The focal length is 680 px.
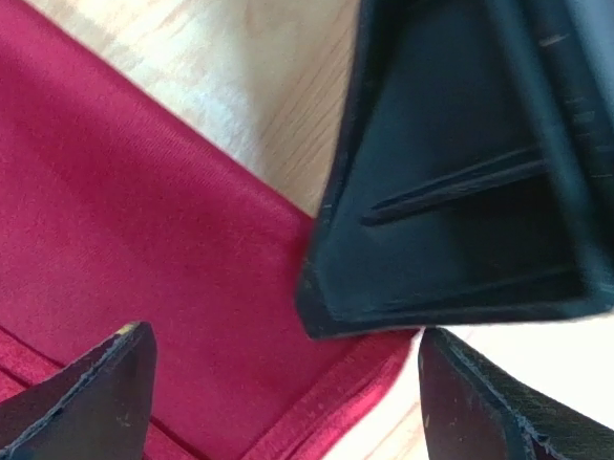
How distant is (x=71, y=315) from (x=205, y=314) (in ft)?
0.121

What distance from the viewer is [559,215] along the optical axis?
0.113m

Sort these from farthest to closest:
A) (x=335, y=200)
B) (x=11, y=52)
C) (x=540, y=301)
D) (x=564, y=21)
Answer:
(x=11, y=52) > (x=335, y=200) > (x=540, y=301) > (x=564, y=21)

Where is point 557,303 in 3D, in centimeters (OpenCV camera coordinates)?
(3.9, 1.2, 10.7)

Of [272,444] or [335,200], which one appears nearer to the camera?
[335,200]

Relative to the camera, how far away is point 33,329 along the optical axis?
18.5 cm

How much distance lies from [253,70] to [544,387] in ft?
0.426

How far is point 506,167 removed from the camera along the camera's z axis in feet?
0.375

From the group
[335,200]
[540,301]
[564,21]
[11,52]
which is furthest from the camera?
[11,52]

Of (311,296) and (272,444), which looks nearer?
(311,296)

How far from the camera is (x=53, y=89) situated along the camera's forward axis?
7.23 inches

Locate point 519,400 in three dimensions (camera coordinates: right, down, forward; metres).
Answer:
(0.032, 0.026, 0.103)

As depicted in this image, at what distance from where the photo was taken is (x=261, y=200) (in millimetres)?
193

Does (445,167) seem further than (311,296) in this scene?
No

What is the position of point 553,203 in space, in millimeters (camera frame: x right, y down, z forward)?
(41, -4, 114)

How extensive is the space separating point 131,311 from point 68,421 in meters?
0.099

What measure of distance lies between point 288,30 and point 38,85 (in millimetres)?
70

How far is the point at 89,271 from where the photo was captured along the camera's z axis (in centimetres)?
18.7

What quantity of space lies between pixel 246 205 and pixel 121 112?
0.139ft

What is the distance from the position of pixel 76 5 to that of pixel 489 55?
120mm

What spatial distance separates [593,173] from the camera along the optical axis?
95mm

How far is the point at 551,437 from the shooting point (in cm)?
8.8

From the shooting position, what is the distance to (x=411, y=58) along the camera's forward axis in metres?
0.124
